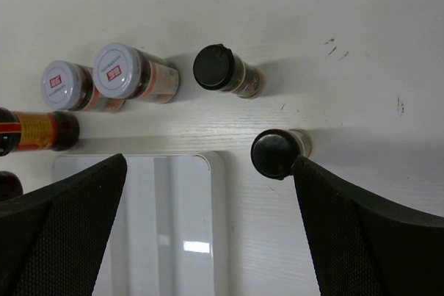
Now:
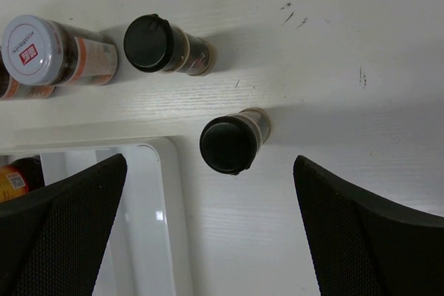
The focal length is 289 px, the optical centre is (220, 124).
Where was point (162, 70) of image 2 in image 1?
[221, 89]
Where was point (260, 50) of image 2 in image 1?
[305, 78]
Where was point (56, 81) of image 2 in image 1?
[130, 96]
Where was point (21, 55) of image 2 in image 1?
[108, 74]
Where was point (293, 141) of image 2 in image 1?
[333, 161]
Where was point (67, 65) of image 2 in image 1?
[141, 83]
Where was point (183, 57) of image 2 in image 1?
[239, 80]
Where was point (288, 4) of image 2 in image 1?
[332, 40]
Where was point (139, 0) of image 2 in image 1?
[201, 33]
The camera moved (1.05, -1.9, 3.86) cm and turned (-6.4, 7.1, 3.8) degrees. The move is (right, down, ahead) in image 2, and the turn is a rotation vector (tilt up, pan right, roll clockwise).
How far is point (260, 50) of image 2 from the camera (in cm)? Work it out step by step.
Match in image 1: (305, 78)
Lens distortion: small
Without the rotation = (305, 78) rotated by (6.4, -7.1, -3.8) degrees = (265, 42)
Parallax in y = 42 - 50 = -8 px, too small to triangulate
Depth by eye ≈ 28.5 cm
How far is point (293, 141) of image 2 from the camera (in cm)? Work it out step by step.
Match in image 1: (333, 161)
Lens distortion: small
Without the rotation = (333, 161) rotated by (6.4, -7.1, -3.8) degrees = (294, 122)
Parallax in y = 122 - 141 = -19 px
Pixels from centre = 122 - 124 = -2 px
Depth = (focal length × move down - pixels from centre × move ahead) / parallax = (289 × (-1.9) - (-2) × 3.86) / (-19) = (-549.1 - (-7.72)) / (-19) = -541.38 / (-19) = 28.5 cm
